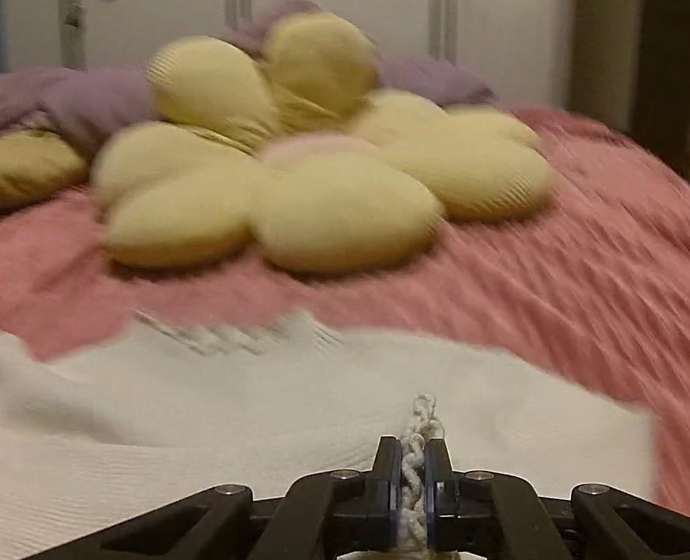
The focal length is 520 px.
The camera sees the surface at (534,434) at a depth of 9.1 inches.
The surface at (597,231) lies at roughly 17.0 inches from the camera.
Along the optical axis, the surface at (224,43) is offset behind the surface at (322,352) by 13.3 inches.
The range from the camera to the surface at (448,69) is 42.7 inches.
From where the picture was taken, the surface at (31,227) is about 24.1 inches away.
